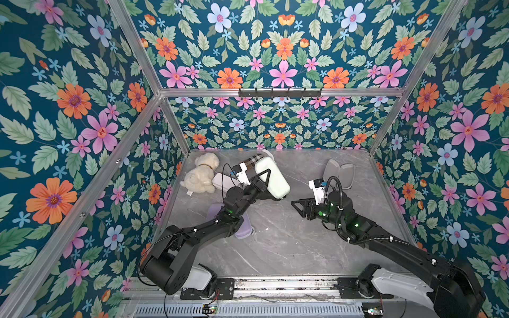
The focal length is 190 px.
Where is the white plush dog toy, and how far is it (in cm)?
(198, 178), 98.1 cm
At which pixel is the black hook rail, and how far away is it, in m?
(288, 94), 0.943 m
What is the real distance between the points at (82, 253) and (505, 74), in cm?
136.7
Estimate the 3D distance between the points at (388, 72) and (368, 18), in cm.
26.8
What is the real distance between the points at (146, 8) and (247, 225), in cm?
93.4
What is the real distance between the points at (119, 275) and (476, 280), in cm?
107.7
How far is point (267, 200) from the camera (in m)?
0.99
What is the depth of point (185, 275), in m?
0.46
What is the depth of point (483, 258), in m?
0.63
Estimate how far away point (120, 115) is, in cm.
74.0
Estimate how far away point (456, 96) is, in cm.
70.9
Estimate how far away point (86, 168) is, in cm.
60.3
